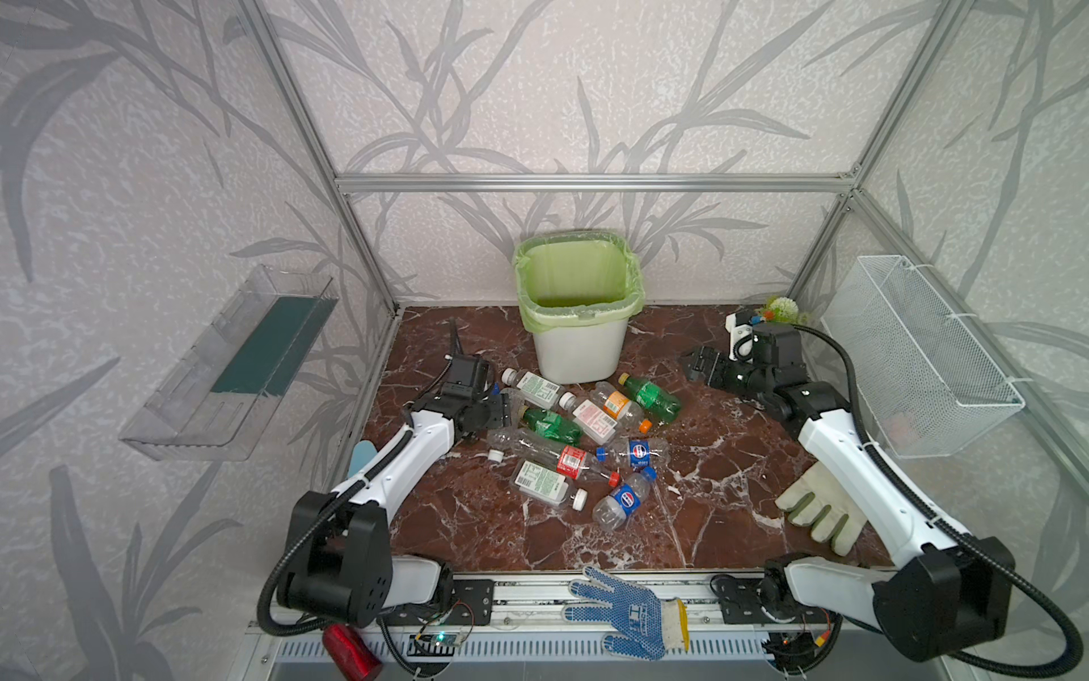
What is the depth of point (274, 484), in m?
0.802
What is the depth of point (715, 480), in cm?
90.5
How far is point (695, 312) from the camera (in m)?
1.227
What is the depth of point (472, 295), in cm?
126.6
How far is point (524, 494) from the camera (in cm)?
87.0
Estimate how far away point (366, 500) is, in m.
0.441
